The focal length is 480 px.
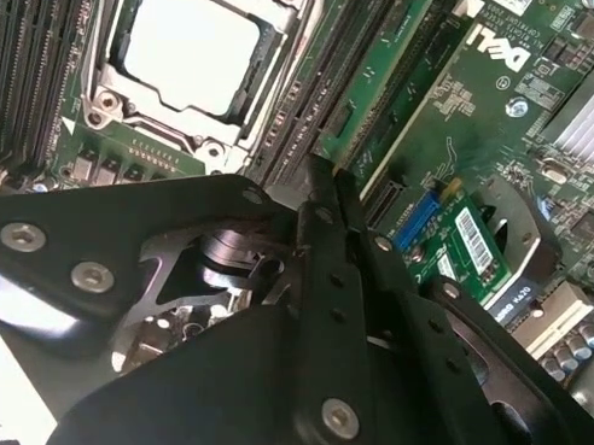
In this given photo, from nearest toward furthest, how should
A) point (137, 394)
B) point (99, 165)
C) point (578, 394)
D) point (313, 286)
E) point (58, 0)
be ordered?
point (137, 394) < point (313, 286) < point (58, 0) < point (99, 165) < point (578, 394)

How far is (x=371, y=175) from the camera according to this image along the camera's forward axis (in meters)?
0.191

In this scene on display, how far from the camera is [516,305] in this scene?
0.479 ft

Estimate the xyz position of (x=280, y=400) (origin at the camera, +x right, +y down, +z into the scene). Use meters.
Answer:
(-0.002, 0.026, 0.071)

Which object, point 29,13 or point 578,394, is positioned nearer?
point 29,13

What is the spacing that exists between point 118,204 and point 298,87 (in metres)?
0.111

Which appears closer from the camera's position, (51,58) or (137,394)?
(137,394)

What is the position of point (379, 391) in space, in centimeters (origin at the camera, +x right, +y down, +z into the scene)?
(1.4, 2.9, 8.3)

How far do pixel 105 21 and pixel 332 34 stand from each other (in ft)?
0.279

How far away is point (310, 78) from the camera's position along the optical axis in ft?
0.598

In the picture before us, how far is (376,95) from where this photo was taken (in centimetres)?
17.2

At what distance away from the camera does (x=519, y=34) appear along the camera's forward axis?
171mm

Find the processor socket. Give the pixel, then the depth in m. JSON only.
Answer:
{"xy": [190, 45], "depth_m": 0.173}

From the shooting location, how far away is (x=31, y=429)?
0.070 metres

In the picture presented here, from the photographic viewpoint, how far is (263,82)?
182 millimetres

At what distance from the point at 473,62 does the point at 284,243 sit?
11.1 cm

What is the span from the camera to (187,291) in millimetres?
106
